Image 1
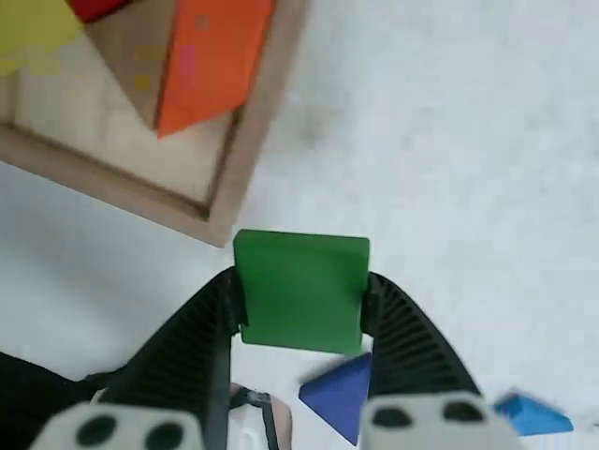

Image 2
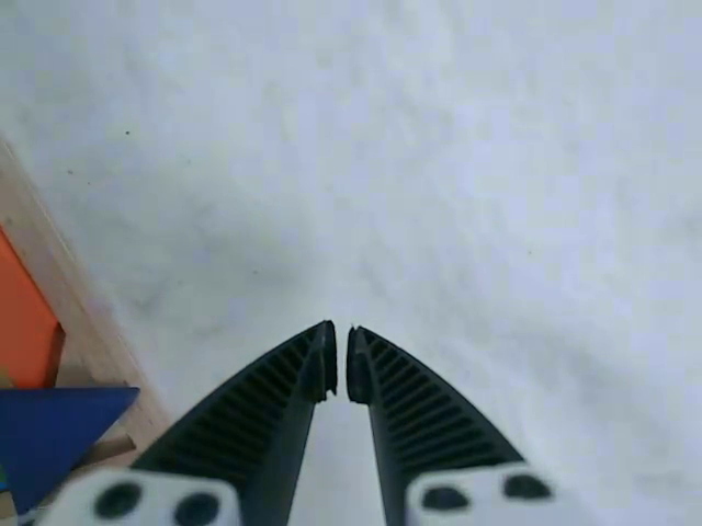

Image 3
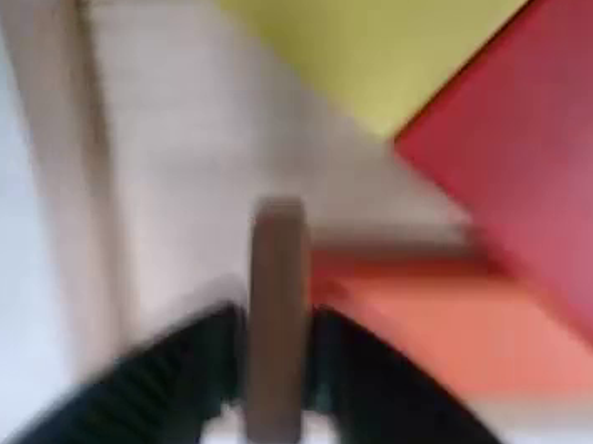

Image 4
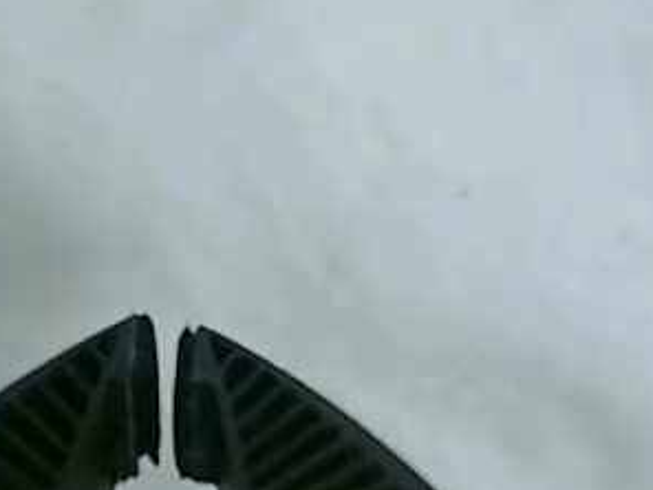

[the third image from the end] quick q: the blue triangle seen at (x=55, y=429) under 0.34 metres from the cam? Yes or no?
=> yes
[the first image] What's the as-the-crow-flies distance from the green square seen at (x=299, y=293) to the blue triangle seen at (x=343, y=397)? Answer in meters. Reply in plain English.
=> It comes to 0.126 metres.
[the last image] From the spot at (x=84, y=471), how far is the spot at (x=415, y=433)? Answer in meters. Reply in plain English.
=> About 0.083 metres apart.
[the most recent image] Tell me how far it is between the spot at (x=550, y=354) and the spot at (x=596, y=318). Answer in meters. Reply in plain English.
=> My estimate is 0.009 metres.
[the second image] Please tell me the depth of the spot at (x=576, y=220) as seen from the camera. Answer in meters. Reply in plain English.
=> Depth: 0.154 metres.
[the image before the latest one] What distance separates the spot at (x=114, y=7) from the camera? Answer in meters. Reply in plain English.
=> 0.135 metres, roughly.
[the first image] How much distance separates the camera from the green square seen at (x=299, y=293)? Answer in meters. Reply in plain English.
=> About 0.124 metres from the camera.
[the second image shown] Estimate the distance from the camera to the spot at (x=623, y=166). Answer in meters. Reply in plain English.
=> The camera is 0.148 metres from the spot at (x=623, y=166).
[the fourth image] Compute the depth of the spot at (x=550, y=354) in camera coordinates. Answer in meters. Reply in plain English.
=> The camera is 0.177 metres from the spot at (x=550, y=354).
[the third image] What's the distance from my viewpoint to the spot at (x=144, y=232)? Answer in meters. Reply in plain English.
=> 0.160 metres, roughly.
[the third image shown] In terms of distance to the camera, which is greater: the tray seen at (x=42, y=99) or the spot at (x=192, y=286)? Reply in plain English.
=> The spot at (x=192, y=286) is more distant.
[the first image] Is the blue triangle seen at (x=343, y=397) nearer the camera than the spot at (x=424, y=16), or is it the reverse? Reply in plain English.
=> The spot at (x=424, y=16), I think.
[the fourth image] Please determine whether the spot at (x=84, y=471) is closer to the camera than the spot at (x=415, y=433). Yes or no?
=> yes
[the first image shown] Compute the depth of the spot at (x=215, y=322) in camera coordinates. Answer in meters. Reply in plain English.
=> Looks like 0.104 metres.
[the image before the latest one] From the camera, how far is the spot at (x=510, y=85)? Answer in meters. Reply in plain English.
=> Estimated at 0.136 metres.
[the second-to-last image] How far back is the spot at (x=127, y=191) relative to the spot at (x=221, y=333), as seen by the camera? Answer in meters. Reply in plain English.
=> That's about 0.035 metres.
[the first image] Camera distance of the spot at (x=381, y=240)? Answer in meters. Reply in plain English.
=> About 0.178 metres.
